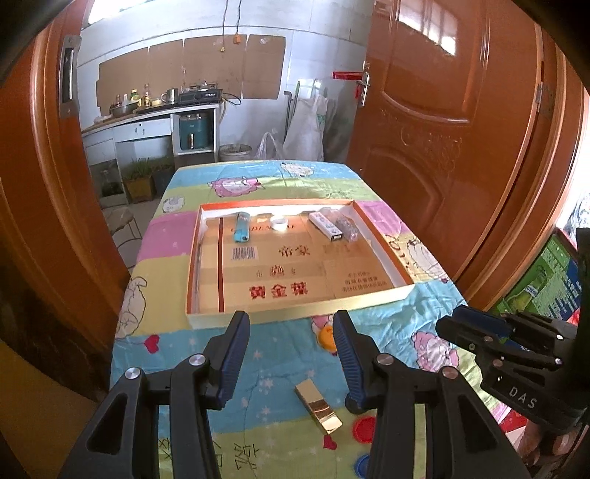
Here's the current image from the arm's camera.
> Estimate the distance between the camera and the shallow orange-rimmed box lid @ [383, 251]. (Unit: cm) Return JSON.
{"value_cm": 35.6}
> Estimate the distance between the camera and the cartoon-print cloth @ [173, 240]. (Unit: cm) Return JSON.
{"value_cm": 34.3}
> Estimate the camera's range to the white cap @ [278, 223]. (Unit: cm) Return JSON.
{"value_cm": 40.3}
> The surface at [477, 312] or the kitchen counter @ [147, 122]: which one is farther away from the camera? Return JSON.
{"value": "kitchen counter @ [147, 122]"}
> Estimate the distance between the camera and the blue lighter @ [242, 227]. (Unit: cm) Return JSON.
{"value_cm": 35.7}
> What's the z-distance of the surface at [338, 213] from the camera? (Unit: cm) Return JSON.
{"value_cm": 42.2}
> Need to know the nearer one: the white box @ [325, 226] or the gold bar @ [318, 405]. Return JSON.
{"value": "gold bar"}
